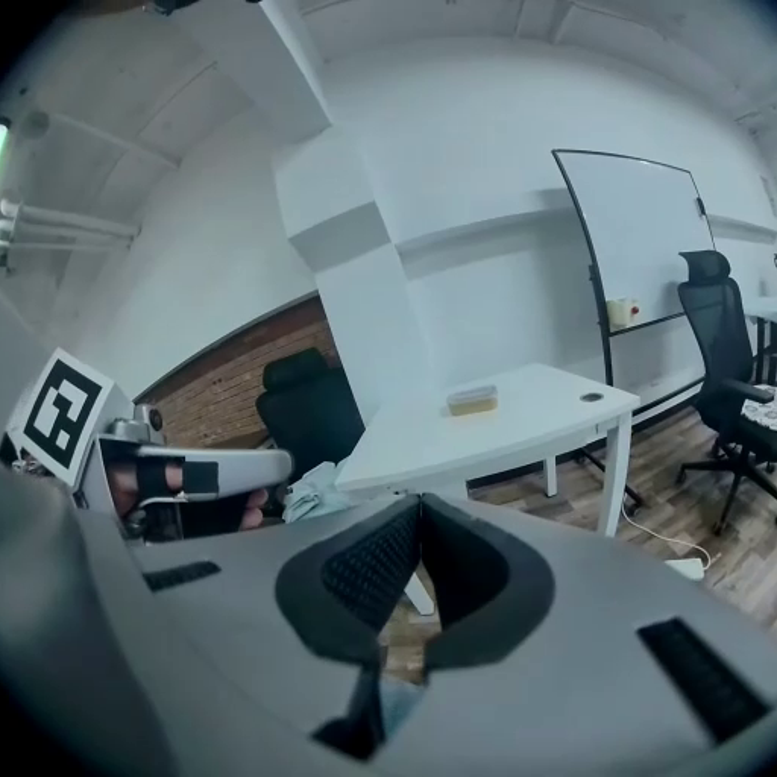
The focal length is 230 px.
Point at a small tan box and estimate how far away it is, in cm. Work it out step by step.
Position in the image: (472, 398)
Edges: (448, 405), (496, 396)
Apparent size = √((496 - 448)² + (405 - 396)²) = 49 px
Actual size ≈ 14.5 cm
Depth = focal length · actual size / apparent size = 230 · 14.5 / 49 = 68.1 cm
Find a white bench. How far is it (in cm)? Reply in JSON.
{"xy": [545, 418], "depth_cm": 52.1}
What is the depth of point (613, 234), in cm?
70.8
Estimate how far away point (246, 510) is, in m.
0.144
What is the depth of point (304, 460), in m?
1.067
